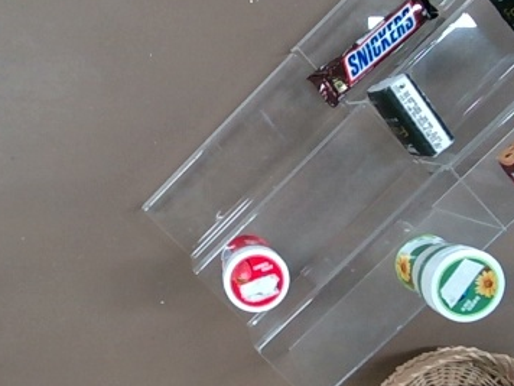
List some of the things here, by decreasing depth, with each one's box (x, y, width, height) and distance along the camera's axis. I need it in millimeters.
white green lidded container: [222, 234, 68, 80], 429 mm
chocolate bar: [367, 74, 86, 84], 424 mm
white green lidded container: [396, 236, 109, 86], 390 mm

